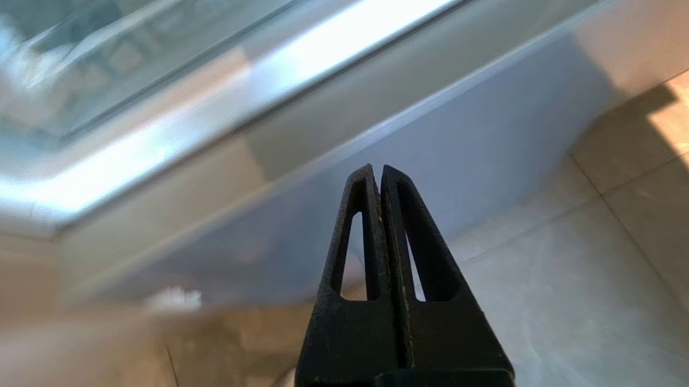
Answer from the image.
Operator: Tell me how far into the scene point 413,134 sits, measured from the camera. Give it in mm.
Robot: Roughly 343 mm.
Operator: please estimate depth for point 530,132
Give it in mm.
Robot: Roughly 488 mm.
Operator: Determine whether point 539,111 is positioned farther from the camera than point 616,123. (Y/N)
Robot: N.
Operator: How far away does point 658,379 sit from the point where this was shot? Give it in mm.
Robot: Roughly 843 mm.
Operator: I'd like the distance from the camera to point 15,123. Give it in mm.
Robot: Roughly 277 mm.
Operator: How much distance lies between point 15,123 and point 616,123, point to point? Give it in mm.
Robot: Roughly 1192 mm.
Operator: Tell me the distance from the viewpoint to point 568,321. Give it in mm.
Robot: Roughly 911 mm.
